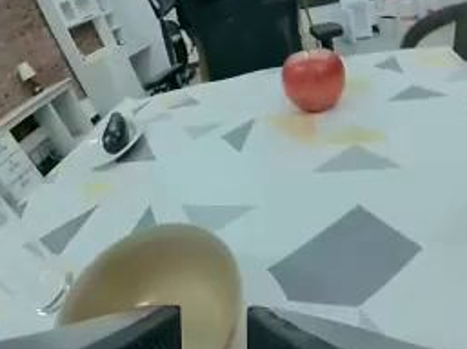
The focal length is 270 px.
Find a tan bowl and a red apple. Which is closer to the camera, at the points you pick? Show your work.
Tan bowl: pixel (158, 275), depth ≈ 17.8 cm
Red apple: pixel (313, 80), depth ≈ 30.0 cm
Comparison: 17.8 < 30.0
Closer to the camera: tan bowl
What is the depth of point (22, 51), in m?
2.642
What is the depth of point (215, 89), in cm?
52.6
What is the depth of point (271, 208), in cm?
23.2
